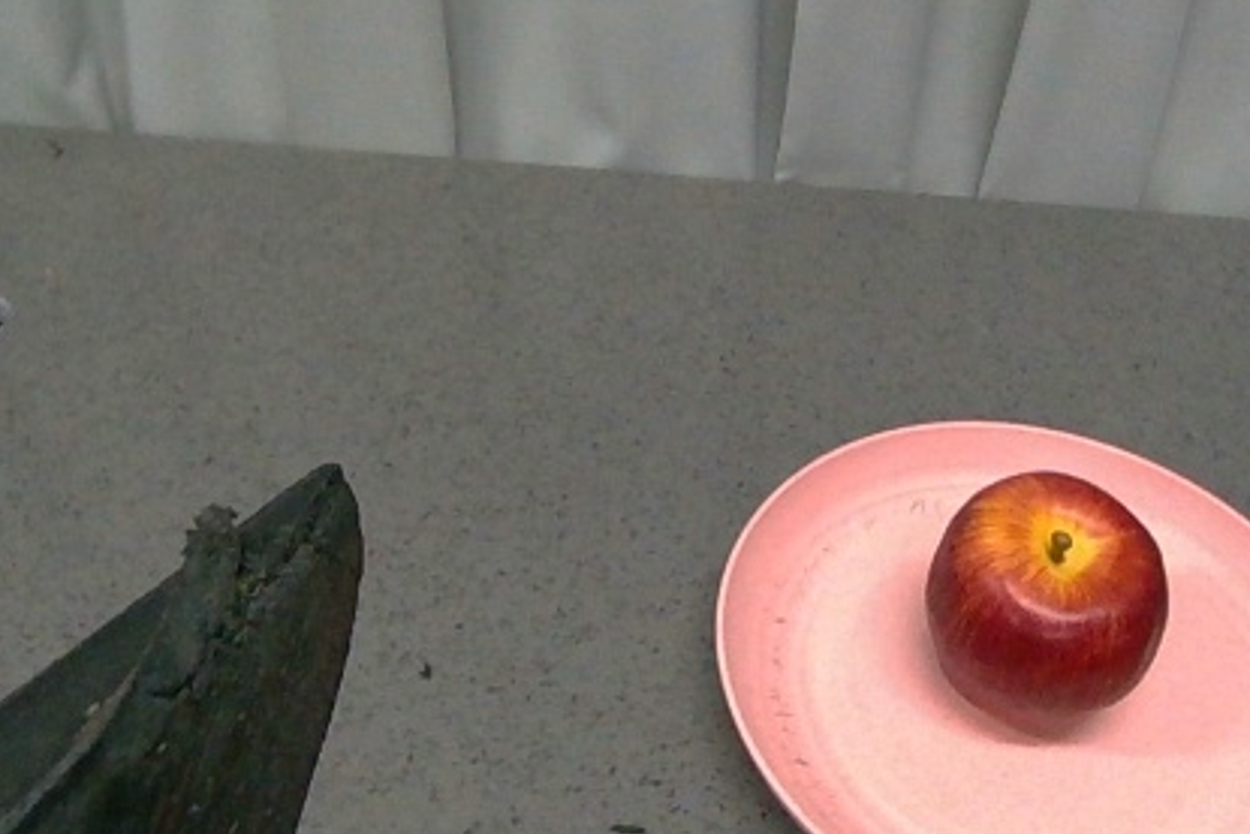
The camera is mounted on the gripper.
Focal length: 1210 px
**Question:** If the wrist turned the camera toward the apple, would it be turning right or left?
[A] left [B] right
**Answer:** [B]

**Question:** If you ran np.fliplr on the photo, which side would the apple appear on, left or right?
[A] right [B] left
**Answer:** [B]

